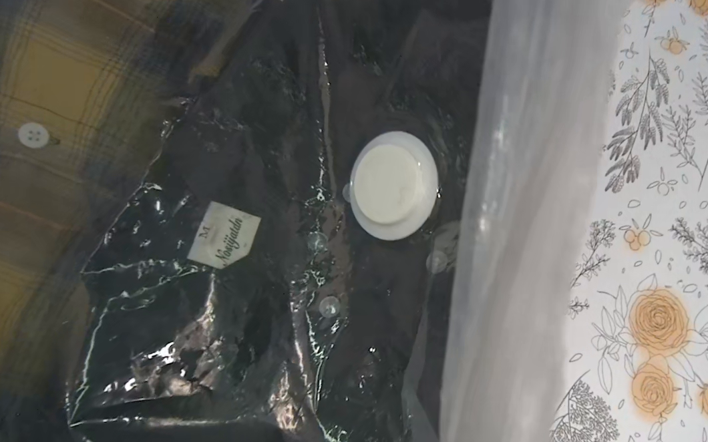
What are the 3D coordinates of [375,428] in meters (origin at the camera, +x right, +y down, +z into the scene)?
(0.011, 0.092, 0.209)

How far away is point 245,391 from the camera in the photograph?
0.219m

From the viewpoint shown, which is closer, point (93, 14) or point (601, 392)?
point (601, 392)

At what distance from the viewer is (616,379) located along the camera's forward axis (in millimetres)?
233

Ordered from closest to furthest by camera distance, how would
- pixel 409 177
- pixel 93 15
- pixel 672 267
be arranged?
1. pixel 409 177
2. pixel 672 267
3. pixel 93 15

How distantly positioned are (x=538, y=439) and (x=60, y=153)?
0.936 feet

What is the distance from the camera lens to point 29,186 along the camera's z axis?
267mm

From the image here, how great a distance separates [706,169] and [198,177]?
0.310 meters

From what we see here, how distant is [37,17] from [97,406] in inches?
7.37

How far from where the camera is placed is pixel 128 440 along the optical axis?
0.218m

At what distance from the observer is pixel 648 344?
0.774ft

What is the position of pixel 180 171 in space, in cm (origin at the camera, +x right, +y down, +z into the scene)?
(-8.1, -2.1, 25.5)

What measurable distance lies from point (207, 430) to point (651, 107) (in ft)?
1.062

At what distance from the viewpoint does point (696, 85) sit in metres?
0.285

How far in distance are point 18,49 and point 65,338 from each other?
0.457ft

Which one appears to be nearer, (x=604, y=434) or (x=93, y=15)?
(x=604, y=434)

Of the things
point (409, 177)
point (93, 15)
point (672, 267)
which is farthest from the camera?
point (93, 15)

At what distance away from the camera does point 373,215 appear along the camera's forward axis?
224 millimetres

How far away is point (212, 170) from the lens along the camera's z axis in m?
0.253

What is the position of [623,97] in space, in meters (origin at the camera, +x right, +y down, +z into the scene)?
(0.186, -0.082, 0.290)

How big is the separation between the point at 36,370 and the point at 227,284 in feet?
0.291

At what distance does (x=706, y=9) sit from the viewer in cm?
30.3

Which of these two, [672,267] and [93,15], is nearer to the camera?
[672,267]
